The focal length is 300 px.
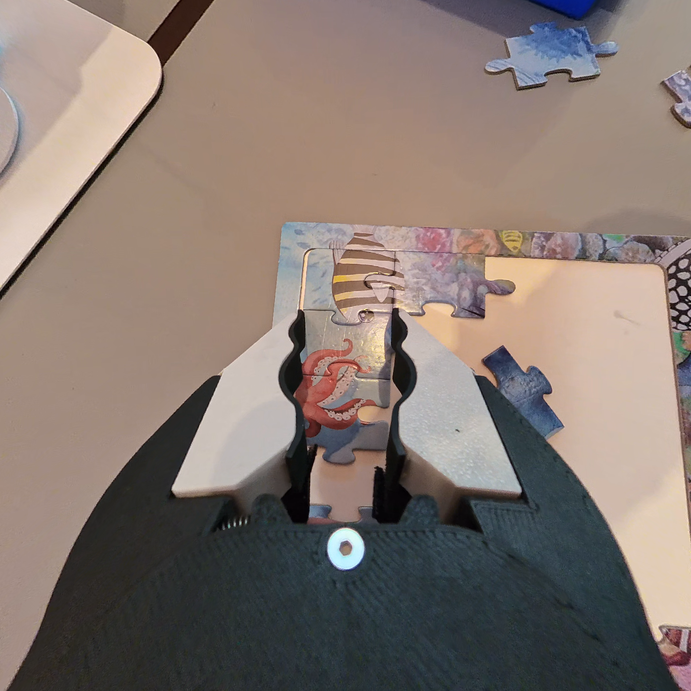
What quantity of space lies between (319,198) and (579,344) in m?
0.156

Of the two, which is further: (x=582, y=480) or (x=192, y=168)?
(x=192, y=168)

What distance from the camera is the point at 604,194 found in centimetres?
15.8

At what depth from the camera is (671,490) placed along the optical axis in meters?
0.136

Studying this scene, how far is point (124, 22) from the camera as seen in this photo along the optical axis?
0.187 meters

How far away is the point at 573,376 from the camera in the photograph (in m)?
0.145

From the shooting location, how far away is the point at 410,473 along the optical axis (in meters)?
0.070

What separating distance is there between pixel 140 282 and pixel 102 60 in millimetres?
144

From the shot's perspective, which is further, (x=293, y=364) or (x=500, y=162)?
(x=500, y=162)

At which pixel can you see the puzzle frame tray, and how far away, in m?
(377, 235), 0.160 m

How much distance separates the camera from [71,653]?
4.2cm

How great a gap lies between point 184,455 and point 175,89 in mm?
221

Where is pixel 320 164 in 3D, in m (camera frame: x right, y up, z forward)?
(-0.014, 0.103, 0.168)

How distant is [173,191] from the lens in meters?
0.170

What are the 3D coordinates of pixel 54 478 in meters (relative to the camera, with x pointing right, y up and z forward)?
(-0.145, -0.066, 0.149)

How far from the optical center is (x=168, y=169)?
0.172m

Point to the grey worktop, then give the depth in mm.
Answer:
(339, 125), 171 mm

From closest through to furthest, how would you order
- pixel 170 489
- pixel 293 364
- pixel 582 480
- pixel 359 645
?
pixel 359 645
pixel 170 489
pixel 293 364
pixel 582 480

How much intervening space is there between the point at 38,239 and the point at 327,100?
18.1 cm
